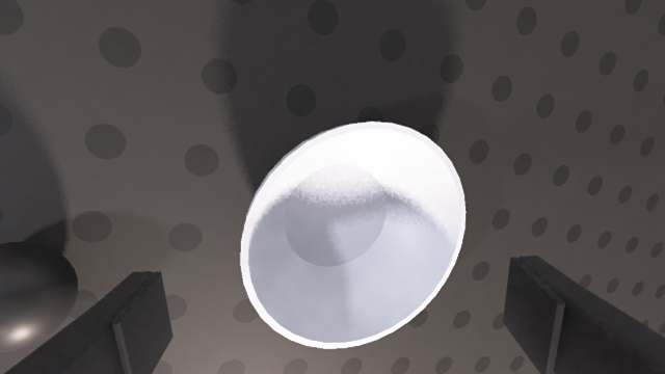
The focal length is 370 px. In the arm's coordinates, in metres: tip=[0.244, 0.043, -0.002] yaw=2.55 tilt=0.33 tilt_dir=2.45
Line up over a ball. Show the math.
Ball: at (34, 293)
Spot straight below the gripper: (283, 213)
Gap right in the picture ≈ -0.095 m
Gap up in the picture ≈ -0.002 m
Picture right, in the arm's axes = (cos(yaw), sin(yaw)) = (cos(2.55), sin(2.55)) = (-0.830, 0.558)
Picture up, in the arm's axes = (-sin(yaw), cos(yaw)) = (-0.558, -0.830)
Move = gap right × picture right + gap up × picture up = -0.095 × (-0.830, 0.558) + (-0.002) × (-0.558, -0.830) = (0.080, -0.051) m
New position = tip + move = (0.244, 0.043) + (0.080, -0.051) = (0.324, -0.008) m
Distance to move = √(0.080² + (-0.051)²) = 0.095 m
Lined up to begin with (within 0.02 m)? 0.095 ≥ 0.02, so no
